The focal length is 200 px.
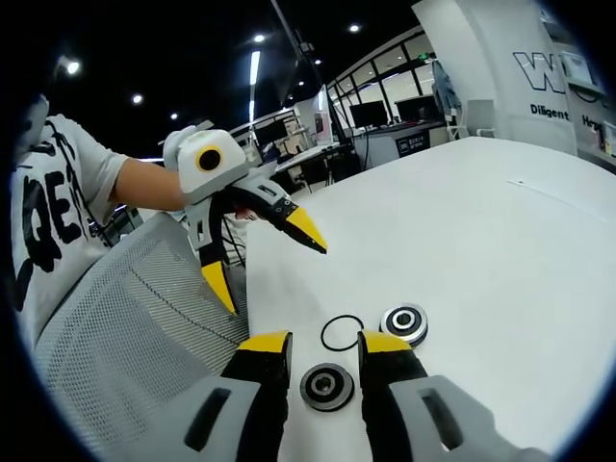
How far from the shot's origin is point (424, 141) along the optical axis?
6.014ft

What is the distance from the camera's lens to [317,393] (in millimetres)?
120

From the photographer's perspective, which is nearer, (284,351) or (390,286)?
(284,351)

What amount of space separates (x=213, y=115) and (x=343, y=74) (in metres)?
3.064

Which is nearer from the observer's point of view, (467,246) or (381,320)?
(381,320)

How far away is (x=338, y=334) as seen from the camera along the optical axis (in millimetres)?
187

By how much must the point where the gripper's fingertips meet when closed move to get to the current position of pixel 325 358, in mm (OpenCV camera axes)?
(4, 53, 41)

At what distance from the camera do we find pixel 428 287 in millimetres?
192

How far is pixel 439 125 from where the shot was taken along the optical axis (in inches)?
68.27

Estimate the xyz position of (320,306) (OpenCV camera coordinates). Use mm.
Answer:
(4, 82, 229)

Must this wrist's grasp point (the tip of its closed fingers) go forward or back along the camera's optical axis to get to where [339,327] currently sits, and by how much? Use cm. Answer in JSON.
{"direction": "forward", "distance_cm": 6.9}

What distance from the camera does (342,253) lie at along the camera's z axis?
307 mm

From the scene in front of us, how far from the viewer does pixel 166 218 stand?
27.8 centimetres

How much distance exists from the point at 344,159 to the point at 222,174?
2410mm

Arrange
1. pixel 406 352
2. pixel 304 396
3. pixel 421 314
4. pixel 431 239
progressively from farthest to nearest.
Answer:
1. pixel 431 239
2. pixel 421 314
3. pixel 304 396
4. pixel 406 352

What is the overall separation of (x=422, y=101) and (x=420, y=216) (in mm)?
2869

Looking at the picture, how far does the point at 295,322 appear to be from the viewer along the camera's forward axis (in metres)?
0.219

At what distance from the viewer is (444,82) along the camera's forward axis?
1386 mm

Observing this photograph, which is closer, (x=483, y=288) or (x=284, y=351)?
(x=284, y=351)

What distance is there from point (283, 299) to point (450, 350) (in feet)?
0.684

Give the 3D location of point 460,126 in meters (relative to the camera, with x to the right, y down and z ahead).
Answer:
(1.589, -1.212, 1.597)

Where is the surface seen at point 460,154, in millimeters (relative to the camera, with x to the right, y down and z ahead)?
(507, -288, 547)

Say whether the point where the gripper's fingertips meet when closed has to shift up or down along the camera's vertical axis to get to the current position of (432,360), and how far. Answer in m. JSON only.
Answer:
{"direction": "down", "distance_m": 0.040}

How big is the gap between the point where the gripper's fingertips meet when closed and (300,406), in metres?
0.084

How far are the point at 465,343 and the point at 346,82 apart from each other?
512.1 centimetres

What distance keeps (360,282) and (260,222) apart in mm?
411

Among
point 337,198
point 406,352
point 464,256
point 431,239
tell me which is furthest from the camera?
point 337,198
